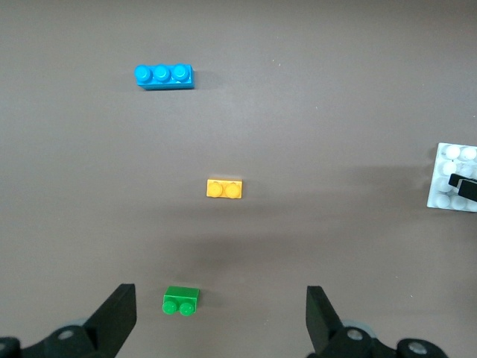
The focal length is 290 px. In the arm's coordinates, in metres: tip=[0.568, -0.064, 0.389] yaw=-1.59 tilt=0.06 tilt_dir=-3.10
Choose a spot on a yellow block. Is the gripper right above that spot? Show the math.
Yellow block: pixel (219, 188)
Going straight down, the gripper lands at: (234, 187)
Error right in the image ≈ -0.027 m
Error up in the image ≈ -0.002 m
Image right, in the arm's axes = (cos(yaw), sin(yaw)) = (cos(-1.59), sin(-1.59)) = (-0.019, -1.000)
Image up, in the arm's axes = (-sin(yaw), cos(yaw)) = (1.000, -0.019)
Move = error right × image right + error up × image up = -0.027 × (-0.019, -1.000) + (-0.002) × (1.000, -0.019) = (-0.001, 0.027) m
Goal = tip + move = (0.568, -0.064) + (-0.001, 0.027) = (0.567, -0.037) m
Distance to move = √((-0.001)² + 0.027²) = 0.027 m
Lined up (within 0.02 m)? 0.027 ≥ 0.02, so no
